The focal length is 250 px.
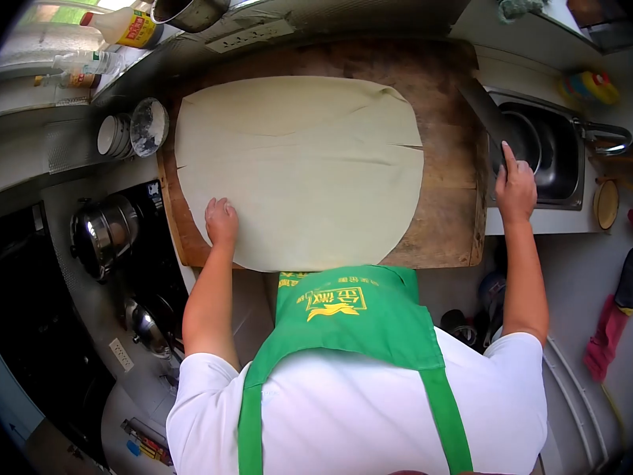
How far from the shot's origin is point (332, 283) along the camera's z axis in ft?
1.397

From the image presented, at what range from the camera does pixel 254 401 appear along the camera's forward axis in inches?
7.99

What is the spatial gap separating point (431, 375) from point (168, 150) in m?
0.854

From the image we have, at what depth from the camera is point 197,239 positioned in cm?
75.0

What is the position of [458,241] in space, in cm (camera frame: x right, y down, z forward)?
(37.8, 1.1, 57.6)

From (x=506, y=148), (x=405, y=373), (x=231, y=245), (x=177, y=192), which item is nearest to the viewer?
(x=405, y=373)

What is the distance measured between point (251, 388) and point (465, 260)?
0.607 metres

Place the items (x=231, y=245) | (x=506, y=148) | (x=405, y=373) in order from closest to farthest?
(x=405, y=373)
(x=506, y=148)
(x=231, y=245)

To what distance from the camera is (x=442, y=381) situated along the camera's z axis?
193mm

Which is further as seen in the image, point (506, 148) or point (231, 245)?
point (231, 245)

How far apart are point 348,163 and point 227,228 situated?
32.2cm

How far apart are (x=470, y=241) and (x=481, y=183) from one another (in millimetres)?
160

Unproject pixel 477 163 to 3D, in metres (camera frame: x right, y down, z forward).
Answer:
(0.393, -0.181, 0.486)

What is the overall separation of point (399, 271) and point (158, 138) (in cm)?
81.5

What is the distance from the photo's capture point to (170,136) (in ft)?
2.052

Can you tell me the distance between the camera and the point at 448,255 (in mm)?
589

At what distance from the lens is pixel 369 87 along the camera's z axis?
1.550 feet

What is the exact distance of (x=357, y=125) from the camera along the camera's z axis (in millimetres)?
506

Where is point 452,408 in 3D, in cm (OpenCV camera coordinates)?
(12.6, 16.2, 16.1)

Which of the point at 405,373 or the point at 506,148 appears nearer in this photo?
the point at 405,373

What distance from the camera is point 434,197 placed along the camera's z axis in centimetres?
54.2

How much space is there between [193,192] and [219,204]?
14.0 centimetres
